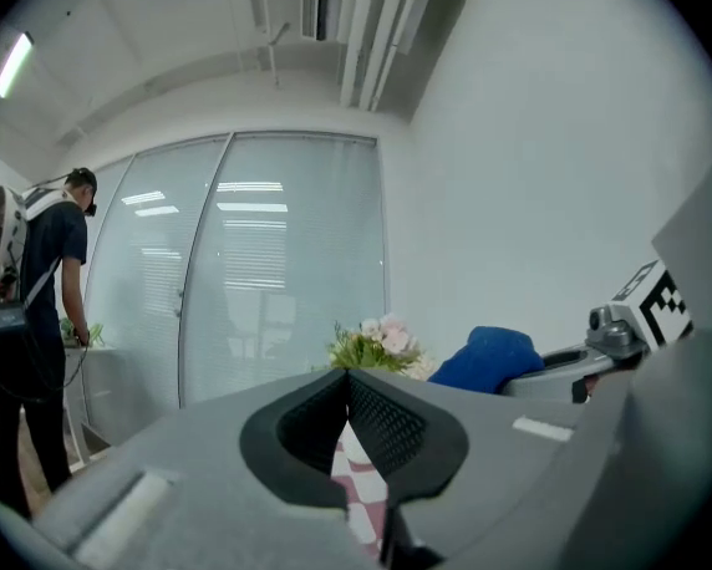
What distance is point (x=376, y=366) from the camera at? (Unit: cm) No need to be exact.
About 35 cm from the camera.

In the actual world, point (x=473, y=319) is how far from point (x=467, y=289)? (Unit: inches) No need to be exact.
Close to 5 in.

